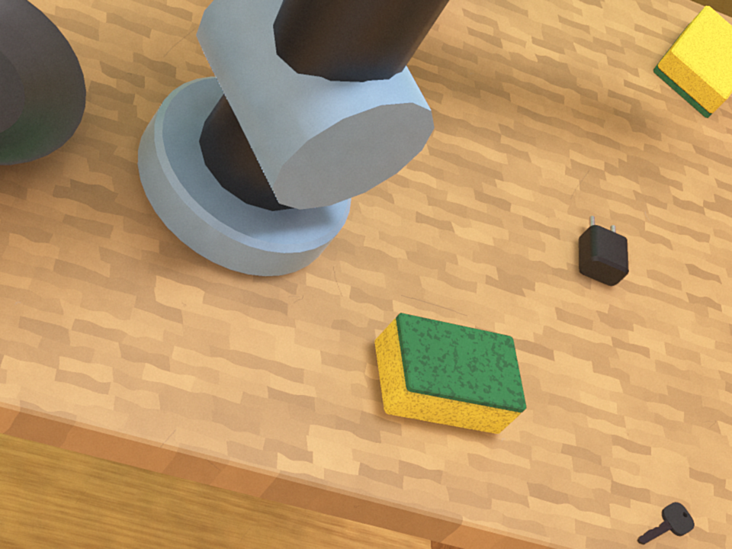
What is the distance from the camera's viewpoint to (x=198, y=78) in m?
1.166

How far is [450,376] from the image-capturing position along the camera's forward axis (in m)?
1.120

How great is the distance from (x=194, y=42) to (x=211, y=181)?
159 millimetres

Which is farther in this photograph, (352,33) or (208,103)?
(208,103)

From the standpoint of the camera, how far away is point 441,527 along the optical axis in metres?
1.107

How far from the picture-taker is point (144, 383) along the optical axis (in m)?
1.043

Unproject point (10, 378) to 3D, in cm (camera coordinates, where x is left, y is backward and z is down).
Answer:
(20.2, -99.9, 5.9)

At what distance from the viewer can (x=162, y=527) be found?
212.2 cm

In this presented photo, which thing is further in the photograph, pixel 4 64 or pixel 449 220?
pixel 449 220

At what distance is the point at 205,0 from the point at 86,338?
0.327 metres

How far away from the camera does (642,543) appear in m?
1.168

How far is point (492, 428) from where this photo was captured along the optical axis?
115.3 centimetres

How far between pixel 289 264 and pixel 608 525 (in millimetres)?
274

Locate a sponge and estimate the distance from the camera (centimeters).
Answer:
(449, 374), 112.1 centimeters

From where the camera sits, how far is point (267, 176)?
1.058 m

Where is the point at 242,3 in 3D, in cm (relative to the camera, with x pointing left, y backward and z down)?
(7.5, -105.9, -16.4)

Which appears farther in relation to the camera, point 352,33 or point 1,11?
point 1,11

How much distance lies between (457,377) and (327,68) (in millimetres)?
226
